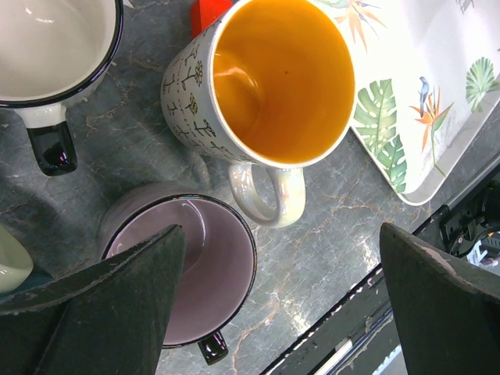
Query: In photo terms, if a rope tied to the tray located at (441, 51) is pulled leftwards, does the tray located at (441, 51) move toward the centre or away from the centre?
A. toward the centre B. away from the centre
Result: A
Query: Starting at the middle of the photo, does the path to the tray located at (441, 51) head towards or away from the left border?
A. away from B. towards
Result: A
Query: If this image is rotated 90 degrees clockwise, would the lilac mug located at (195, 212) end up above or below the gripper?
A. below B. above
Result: B
